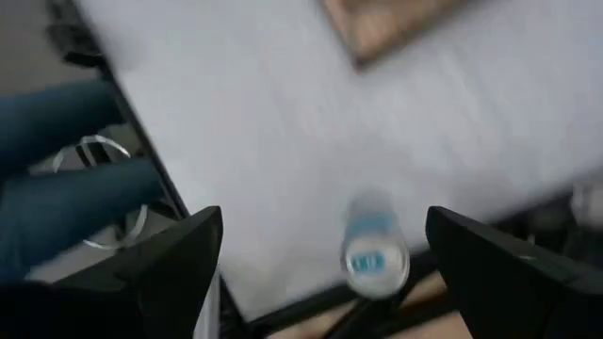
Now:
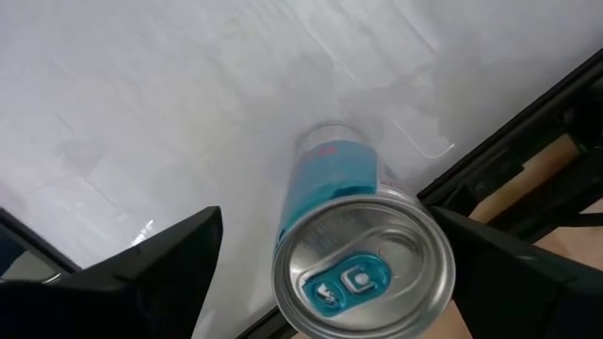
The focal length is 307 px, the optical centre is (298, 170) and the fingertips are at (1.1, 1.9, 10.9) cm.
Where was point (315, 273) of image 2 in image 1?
[357, 255]
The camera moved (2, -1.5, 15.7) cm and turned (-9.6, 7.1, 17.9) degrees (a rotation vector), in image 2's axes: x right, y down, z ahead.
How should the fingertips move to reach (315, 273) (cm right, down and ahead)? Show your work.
Match in image 1: (357, 255)
Lens distortion: small
Corrected for the turn = (357, 255) rotated by (9.6, -7.1, -17.9) degrees = (332, 186)
Shift in y = 186 - 273 = -87 px
Pixels from centre = 186 - 170 = 16 px
Depth = (focal length * move down - pixels from centre * move ahead) / shift = (307 * (-1.5) - 16 * 15.7) / (-87) = (-460.5 - 251.2) / (-87) = -711.7 / (-87) = 8.2 cm
Right of the camera = (x - centre x) * depth / focal length = (315 - 298) * 8.2 / 307 = 0.5 cm
Down from the camera = (y - centre y) * depth / focal length = (273 - 170) * 8.2 / 307 = 2.8 cm
Offset = (right, down, depth) - fingertips = (0.5, 2.8, 8.2) - (1.1, 1.9, 10.9) = (-0.6, 0.9, -2.7) cm
Is that point where the fingertips would close? maybe
